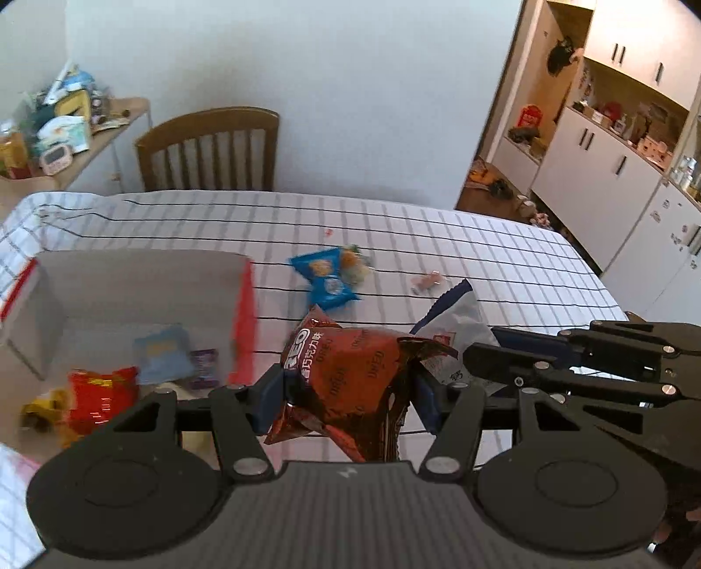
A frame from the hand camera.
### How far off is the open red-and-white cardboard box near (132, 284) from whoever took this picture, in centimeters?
That's 29.9 centimeters.

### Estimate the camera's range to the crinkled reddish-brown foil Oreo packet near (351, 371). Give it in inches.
Close to 5.2 inches.

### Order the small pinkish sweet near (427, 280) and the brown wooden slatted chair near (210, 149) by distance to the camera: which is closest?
Closer: the small pinkish sweet

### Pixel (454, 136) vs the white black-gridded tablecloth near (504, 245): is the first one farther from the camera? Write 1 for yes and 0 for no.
1

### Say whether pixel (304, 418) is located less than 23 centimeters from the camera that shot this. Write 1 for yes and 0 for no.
1

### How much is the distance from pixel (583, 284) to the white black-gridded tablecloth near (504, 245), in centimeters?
Straight line: 20.0 centimeters.

